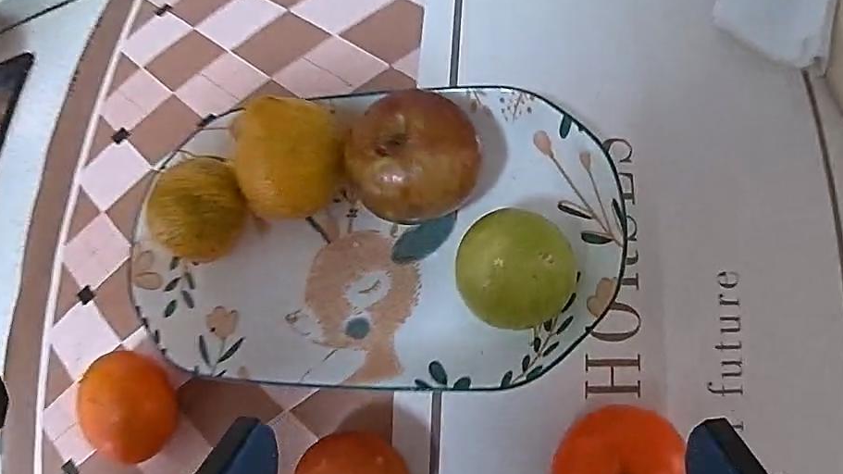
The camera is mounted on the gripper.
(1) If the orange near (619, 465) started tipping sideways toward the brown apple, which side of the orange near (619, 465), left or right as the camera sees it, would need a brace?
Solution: left
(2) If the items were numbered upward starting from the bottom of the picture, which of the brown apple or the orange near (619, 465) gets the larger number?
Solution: the brown apple
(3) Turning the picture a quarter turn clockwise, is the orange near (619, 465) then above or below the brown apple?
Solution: below
